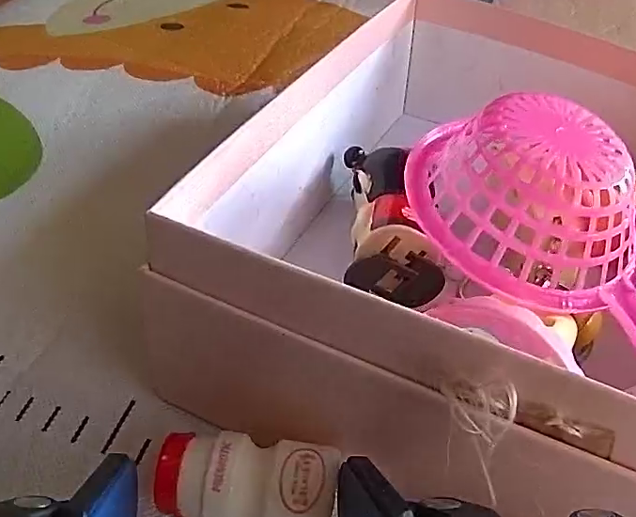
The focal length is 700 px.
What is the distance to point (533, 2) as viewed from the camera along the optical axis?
44.2cm

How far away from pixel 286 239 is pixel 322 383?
9.5 centimetres

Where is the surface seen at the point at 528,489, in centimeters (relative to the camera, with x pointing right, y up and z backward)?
(4.8, -5.0, -14.5)

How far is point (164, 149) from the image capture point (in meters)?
0.30

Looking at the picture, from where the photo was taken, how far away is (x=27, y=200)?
0.881 feet

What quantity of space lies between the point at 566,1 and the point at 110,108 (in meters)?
0.30

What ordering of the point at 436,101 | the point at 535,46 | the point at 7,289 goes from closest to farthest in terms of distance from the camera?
1. the point at 7,289
2. the point at 535,46
3. the point at 436,101

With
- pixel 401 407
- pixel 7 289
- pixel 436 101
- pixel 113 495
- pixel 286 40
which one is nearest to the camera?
pixel 113 495

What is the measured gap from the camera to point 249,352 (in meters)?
0.16

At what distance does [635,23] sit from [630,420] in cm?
36.1

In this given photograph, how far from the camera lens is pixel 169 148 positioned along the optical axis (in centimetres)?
30.0

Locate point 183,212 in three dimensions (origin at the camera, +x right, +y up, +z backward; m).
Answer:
(-0.033, 0.011, -0.170)

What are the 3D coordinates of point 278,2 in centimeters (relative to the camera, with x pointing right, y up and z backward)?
(-2.4, 17.8, -46.3)

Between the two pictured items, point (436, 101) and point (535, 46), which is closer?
point (535, 46)

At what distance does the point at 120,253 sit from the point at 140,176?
0.05 meters

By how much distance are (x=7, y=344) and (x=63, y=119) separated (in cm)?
14.5

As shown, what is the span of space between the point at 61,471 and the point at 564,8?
0.41m

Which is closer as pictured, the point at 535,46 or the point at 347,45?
the point at 347,45

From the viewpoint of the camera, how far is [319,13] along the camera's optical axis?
1.473 feet

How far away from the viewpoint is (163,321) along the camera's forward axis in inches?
6.84

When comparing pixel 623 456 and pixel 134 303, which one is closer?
pixel 623 456

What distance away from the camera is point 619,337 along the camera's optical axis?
222 millimetres

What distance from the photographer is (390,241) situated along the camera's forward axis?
8.62 inches
